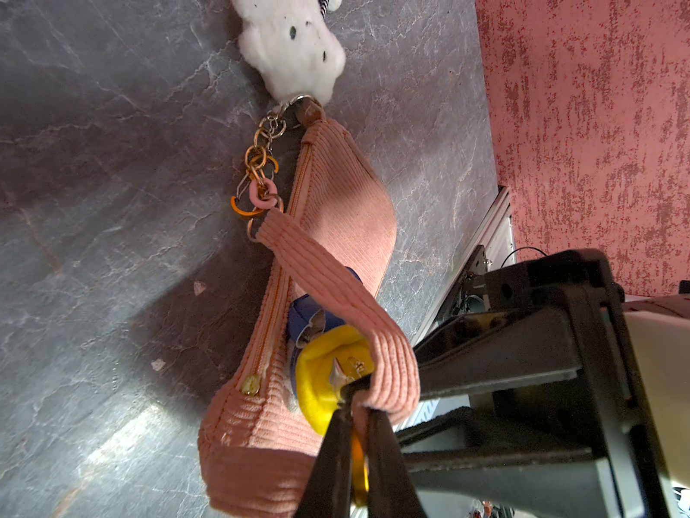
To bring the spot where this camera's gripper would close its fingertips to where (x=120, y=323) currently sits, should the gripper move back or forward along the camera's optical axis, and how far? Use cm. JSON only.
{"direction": "forward", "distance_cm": 7.5}

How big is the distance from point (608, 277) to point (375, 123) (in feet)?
0.869

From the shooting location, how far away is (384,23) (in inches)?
12.53

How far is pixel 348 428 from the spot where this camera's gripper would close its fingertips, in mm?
13

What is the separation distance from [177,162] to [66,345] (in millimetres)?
108

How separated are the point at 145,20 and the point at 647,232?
0.823 m

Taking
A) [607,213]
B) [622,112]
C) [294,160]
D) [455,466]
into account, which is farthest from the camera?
[607,213]

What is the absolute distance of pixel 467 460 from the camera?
0.093m

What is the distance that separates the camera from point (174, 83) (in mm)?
182

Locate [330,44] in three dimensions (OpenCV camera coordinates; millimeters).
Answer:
(-10, -150, 217)

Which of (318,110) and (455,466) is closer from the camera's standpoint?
(455,466)

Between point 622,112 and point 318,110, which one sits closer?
point 318,110

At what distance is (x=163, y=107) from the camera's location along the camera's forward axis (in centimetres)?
17.9

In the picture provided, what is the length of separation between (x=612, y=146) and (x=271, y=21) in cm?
64.3

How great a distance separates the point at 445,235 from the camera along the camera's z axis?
0.456m

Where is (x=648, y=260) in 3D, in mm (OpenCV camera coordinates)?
(640, 2, 580)

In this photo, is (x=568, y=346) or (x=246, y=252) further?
(x=246, y=252)

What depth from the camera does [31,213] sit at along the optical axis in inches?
5.66

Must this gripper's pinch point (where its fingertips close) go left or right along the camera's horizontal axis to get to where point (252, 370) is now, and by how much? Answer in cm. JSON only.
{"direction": "left", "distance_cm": 5.3}

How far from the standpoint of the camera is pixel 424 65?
1.259 ft

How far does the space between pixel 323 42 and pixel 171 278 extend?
184mm

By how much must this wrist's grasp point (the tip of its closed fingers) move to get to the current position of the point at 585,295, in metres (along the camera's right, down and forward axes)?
(0.085, -0.037, 0.008)

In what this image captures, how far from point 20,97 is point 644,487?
291 mm

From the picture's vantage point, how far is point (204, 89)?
0.194 metres

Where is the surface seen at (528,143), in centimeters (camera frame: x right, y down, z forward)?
(39.2, -23.0, 60.1)

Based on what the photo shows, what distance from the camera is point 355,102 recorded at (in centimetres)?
29.3

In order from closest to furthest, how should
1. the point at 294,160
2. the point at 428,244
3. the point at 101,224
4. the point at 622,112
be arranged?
the point at 101,224 → the point at 294,160 → the point at 428,244 → the point at 622,112
